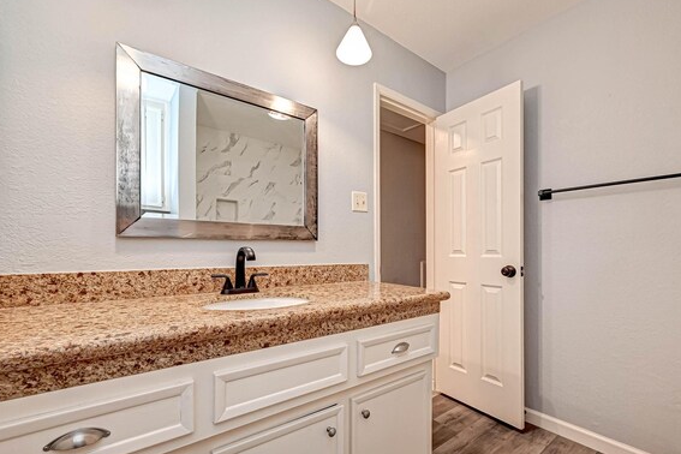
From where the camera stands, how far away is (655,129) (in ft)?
5.13

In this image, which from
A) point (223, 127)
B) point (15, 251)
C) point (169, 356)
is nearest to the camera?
point (169, 356)

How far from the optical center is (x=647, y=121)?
5.19ft

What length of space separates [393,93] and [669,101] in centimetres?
136

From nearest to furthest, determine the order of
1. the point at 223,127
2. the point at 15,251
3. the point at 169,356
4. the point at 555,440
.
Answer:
1. the point at 169,356
2. the point at 15,251
3. the point at 223,127
4. the point at 555,440

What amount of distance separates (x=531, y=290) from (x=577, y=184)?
26.2 inches

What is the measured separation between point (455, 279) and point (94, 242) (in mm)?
1990

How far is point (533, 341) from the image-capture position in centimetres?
202

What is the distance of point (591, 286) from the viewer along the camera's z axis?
1765 millimetres

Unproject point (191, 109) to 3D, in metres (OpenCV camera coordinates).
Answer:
(-0.61, -0.48, 1.38)

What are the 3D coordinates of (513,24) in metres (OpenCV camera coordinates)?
(1.06, -1.24, 2.01)

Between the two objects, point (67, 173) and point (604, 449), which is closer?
point (67, 173)

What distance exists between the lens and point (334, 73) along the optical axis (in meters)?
1.83

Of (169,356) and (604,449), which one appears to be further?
(604,449)

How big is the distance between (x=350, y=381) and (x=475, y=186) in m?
1.53

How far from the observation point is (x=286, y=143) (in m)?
1.64

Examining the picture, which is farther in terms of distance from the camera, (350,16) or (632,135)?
(350,16)

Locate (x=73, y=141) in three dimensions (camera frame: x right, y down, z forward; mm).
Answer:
(-891, -289, 1137)

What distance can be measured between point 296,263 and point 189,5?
1196 millimetres

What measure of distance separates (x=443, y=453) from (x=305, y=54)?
2.16m

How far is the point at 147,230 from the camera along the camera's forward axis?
125 centimetres

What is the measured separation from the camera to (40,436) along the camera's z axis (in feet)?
2.13

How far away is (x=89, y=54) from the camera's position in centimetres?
117
